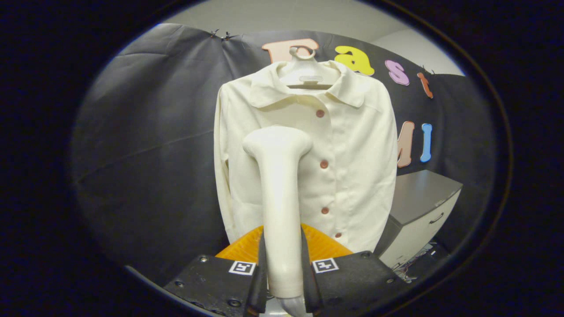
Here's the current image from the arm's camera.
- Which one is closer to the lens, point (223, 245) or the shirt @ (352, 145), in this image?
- The shirt @ (352, 145)
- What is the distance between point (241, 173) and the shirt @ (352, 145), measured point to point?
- 212 mm
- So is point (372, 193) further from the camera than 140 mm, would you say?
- Yep
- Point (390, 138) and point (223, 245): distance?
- 612 mm
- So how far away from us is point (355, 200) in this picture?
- 253 mm
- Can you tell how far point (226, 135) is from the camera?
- 255 mm
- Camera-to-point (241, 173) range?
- 254 mm
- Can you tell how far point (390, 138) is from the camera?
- 238 mm
